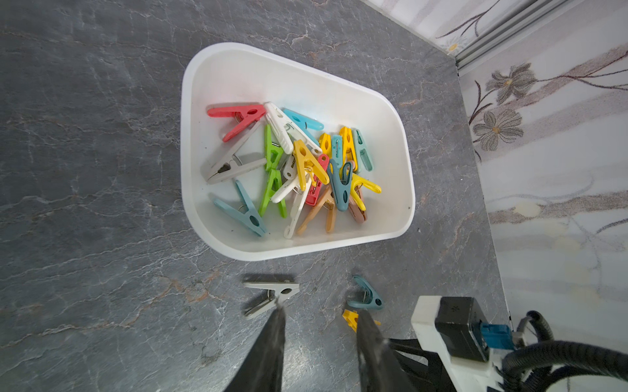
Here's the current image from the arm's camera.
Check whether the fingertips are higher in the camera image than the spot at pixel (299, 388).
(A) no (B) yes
(B) yes
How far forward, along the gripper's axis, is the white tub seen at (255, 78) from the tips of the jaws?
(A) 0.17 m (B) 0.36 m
(A) 0.17 m
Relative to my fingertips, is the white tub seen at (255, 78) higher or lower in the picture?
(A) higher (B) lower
(A) higher
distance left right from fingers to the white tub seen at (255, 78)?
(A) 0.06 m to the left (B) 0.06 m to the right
(A) 0.06 m to the left
